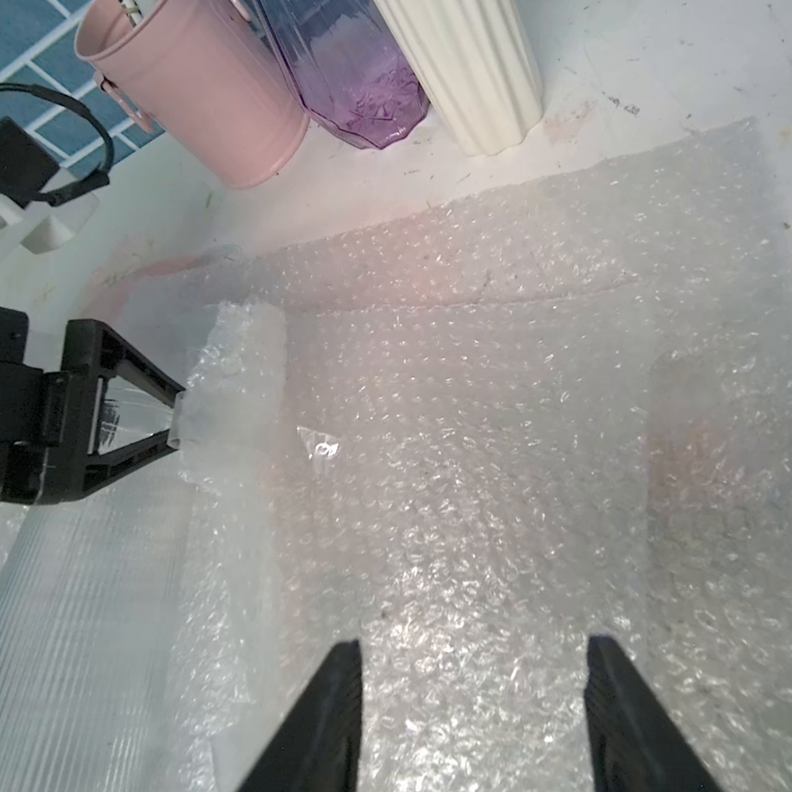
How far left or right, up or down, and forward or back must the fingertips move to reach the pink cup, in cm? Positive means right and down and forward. -17.2, -9.3, 30.1
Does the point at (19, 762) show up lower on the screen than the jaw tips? yes
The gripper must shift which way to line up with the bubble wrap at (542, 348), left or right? right
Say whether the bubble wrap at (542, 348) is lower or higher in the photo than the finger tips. higher
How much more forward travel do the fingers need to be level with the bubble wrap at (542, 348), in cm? 16.2
